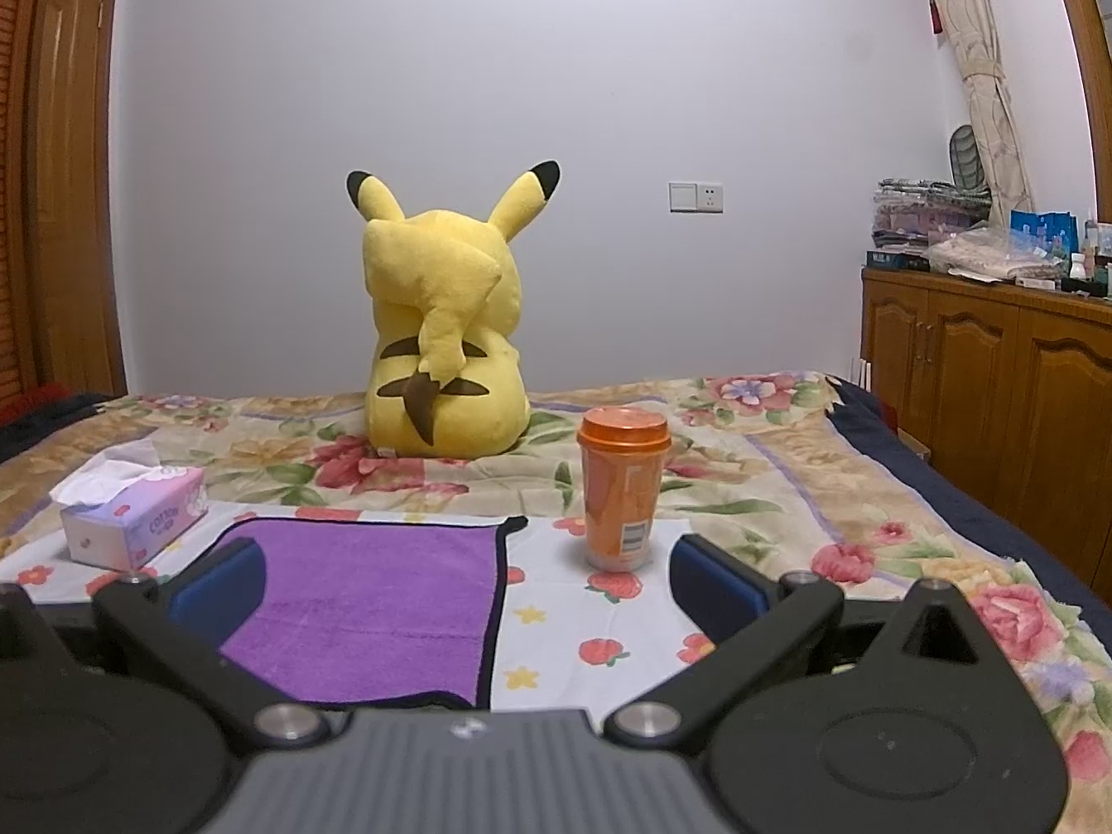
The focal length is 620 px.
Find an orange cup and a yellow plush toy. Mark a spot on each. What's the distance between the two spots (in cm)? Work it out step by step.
Orange cup: pixel (626, 442), depth ≈ 49.4 cm
Yellow plush toy: pixel (442, 274), depth ≈ 81.3 cm
Offset in the image plane ≈ 26.3 cm
Depth offset = 81.3 - 49.4 = 31.9 cm
Distance = sqrt(offset in the image plane^2 + depth offset^2) = sqrt(26.3^2 + 31.9^2) = 41.3 cm
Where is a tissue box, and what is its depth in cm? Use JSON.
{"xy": [125, 532], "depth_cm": 50.6}
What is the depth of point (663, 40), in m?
1.62
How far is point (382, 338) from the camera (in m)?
0.93
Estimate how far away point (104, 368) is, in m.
1.90
